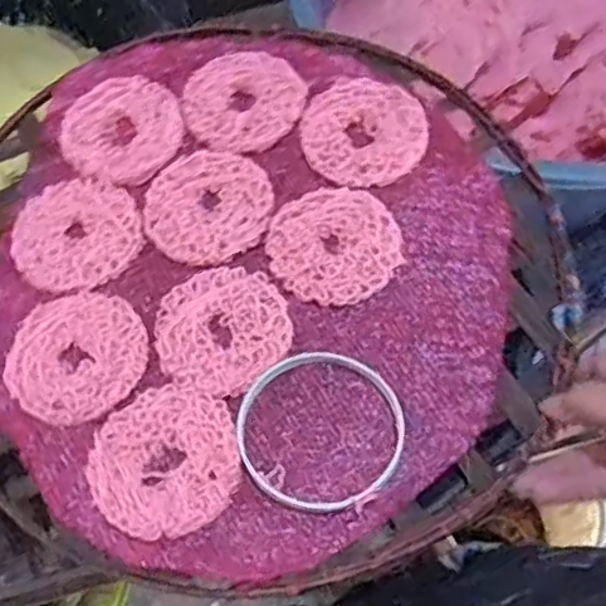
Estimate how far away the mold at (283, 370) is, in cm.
40.9
